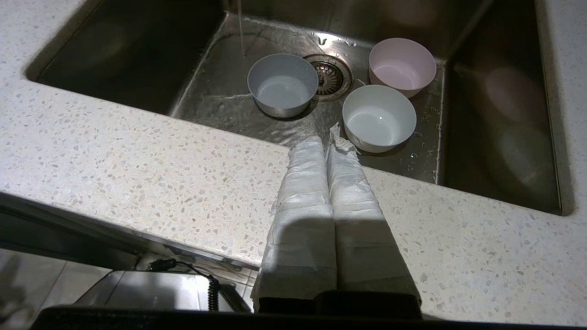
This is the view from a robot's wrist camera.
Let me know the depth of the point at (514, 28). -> 39.4 cm
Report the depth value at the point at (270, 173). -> 23.0 cm
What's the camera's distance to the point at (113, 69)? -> 37.2 cm
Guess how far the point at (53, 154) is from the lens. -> 22.7 cm
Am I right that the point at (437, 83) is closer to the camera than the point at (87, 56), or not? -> No
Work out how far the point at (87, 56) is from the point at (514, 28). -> 53.8 cm
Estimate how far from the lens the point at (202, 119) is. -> 51.9 cm
